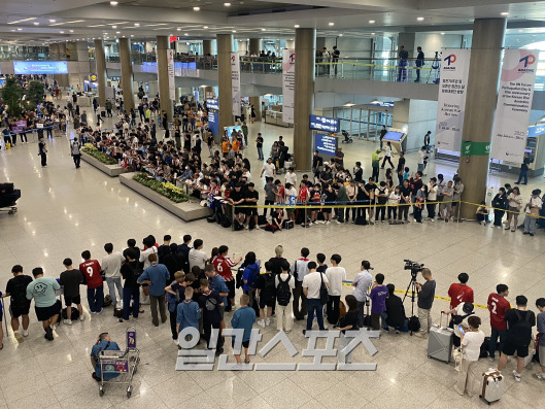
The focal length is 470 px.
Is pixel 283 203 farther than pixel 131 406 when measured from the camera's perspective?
Yes

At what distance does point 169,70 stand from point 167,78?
484 centimetres

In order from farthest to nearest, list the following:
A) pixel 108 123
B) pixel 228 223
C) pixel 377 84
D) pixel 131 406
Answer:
pixel 108 123
pixel 377 84
pixel 228 223
pixel 131 406

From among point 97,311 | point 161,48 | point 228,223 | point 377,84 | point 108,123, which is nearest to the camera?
point 97,311

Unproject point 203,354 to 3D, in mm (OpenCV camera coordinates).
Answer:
(-1110, 2422, 7580)

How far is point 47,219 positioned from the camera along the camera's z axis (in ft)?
47.3

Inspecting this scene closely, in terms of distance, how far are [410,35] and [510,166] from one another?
8659mm

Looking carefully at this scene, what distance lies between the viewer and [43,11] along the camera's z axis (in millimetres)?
13628

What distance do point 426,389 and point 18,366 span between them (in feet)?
20.6

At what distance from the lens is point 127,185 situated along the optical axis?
1852 cm

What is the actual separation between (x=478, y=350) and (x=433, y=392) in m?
0.91

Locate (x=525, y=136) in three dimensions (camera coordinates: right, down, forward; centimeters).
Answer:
(735, -197, 1354)

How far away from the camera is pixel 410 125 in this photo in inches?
973

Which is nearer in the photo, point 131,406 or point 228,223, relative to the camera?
point 131,406

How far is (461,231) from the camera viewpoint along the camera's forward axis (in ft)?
44.9

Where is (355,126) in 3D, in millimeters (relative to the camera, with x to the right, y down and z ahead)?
(5477, -5135, 30764)

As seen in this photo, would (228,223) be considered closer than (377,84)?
Yes

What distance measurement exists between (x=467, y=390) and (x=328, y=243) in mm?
6127

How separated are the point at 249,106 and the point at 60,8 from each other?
2546cm

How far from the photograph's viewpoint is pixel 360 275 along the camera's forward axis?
8.04 m

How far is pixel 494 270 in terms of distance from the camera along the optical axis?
10899 millimetres

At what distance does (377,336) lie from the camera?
26.5 feet

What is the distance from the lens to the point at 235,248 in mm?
12091
